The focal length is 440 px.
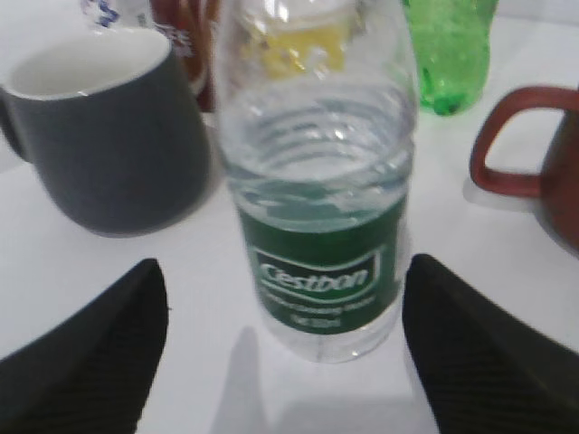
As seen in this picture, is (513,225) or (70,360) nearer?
(70,360)

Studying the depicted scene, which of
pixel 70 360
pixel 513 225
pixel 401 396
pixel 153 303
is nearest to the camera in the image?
pixel 70 360

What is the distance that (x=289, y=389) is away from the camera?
0.156 metres

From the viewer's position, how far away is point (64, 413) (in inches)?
2.75

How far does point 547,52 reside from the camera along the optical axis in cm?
33.5

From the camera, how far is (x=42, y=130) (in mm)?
195

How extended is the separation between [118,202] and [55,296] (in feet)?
0.165

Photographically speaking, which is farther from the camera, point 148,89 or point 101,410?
point 148,89

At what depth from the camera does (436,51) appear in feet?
0.865

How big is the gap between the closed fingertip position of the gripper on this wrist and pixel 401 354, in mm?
63

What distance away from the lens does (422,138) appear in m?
0.250

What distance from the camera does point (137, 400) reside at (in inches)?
4.04

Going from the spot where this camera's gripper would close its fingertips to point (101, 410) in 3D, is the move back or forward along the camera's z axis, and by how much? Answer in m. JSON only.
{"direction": "back", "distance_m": 0.037}

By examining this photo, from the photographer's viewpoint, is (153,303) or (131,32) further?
(131,32)

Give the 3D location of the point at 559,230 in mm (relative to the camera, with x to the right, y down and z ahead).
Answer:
(113, 12, 189)

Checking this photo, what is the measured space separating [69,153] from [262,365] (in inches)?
4.95

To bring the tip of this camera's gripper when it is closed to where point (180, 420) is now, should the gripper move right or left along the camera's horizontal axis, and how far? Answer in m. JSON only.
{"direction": "left", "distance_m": 0.037}

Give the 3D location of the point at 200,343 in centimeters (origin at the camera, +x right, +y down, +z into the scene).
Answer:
(-3.6, 5.6, 17.5)

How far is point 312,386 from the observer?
15.6cm

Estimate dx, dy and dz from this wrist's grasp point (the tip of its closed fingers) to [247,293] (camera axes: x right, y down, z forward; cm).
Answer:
(-1.8, 1.4, 6.7)

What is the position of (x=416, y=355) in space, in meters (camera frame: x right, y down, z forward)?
(0.032, 0.039, 0.113)

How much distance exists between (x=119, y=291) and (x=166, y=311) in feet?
0.079

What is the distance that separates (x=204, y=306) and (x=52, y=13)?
511 millimetres

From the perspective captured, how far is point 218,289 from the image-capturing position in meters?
0.192

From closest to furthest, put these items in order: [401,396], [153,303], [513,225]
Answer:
[153,303]
[401,396]
[513,225]

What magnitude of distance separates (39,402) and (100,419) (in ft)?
0.078

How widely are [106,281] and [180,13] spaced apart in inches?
6.90
